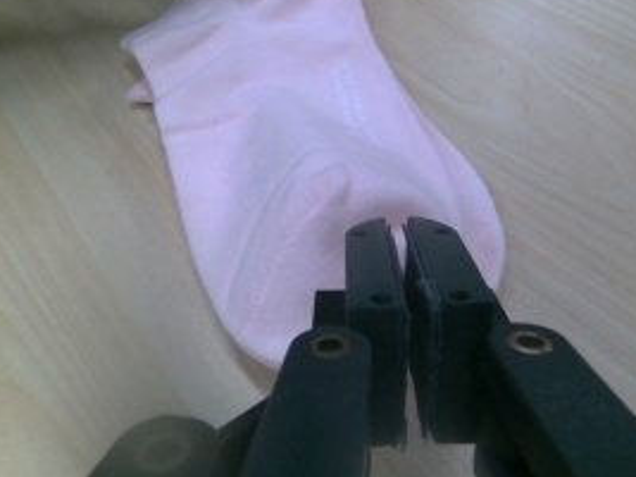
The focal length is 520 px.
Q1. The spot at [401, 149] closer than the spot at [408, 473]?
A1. No

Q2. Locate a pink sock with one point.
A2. [289, 125]

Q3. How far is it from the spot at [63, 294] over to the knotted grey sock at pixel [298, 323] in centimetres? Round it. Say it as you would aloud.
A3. Not found

